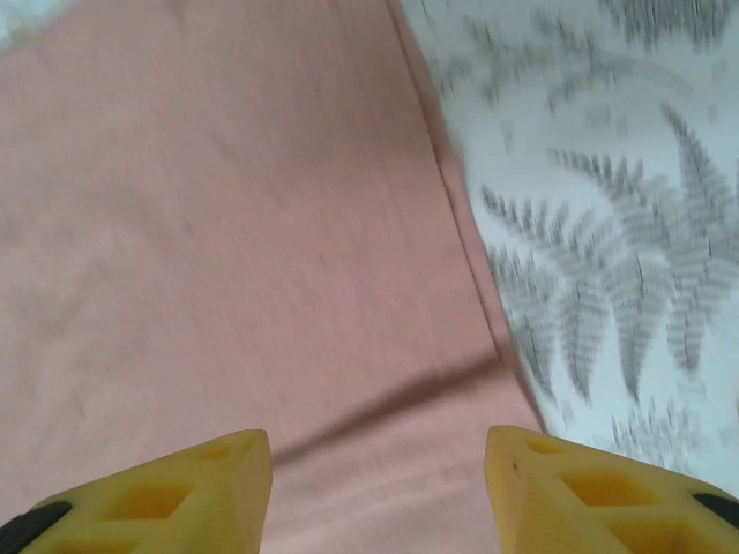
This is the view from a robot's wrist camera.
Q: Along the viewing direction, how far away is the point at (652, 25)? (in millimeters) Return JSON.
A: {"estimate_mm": 166}
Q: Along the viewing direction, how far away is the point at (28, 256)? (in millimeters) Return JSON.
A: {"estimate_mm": 215}
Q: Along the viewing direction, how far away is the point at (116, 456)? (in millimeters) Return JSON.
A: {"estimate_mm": 213}
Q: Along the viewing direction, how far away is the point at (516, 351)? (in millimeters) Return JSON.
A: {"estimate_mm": 180}
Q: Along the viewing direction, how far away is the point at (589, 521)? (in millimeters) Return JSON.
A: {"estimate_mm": 57}
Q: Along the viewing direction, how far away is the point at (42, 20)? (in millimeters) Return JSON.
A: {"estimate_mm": 207}
